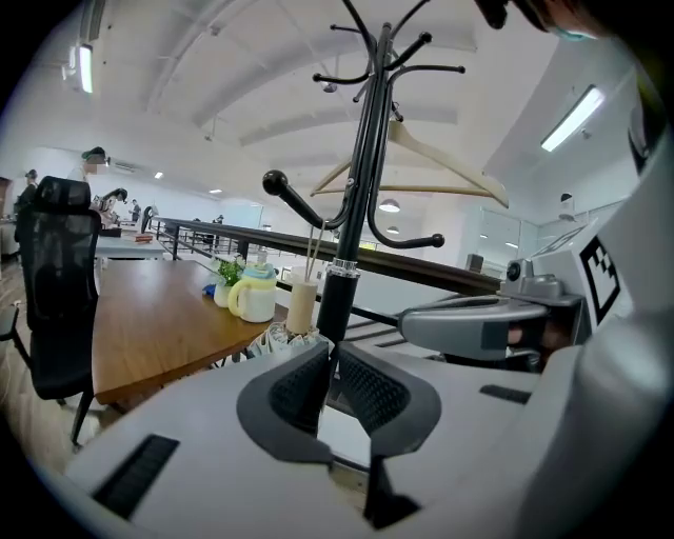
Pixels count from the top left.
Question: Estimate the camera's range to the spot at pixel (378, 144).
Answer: approximately 0.205 m

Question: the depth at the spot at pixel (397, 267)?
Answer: approximately 0.517 m

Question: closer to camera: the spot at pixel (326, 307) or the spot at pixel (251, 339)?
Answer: the spot at pixel (326, 307)

